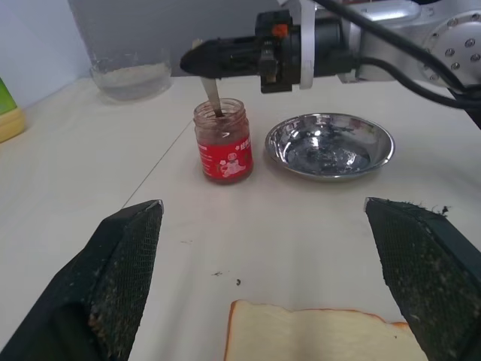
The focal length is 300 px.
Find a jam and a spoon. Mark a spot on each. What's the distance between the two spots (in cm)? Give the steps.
Jam: pixel (222, 141), depth ≈ 29.1 cm
Spoon: pixel (213, 95), depth ≈ 28.7 cm
Gap in the image plane ≈ 4.5 cm
Depth gap = 29.1 − 28.7 = 0.4 cm
Total distance = √(gap in the image plane² + depth gap²) = √(4.5² + 0.4²) = 4.5 cm
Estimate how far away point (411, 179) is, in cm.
29.8
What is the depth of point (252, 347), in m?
0.17
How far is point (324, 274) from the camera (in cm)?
22.1
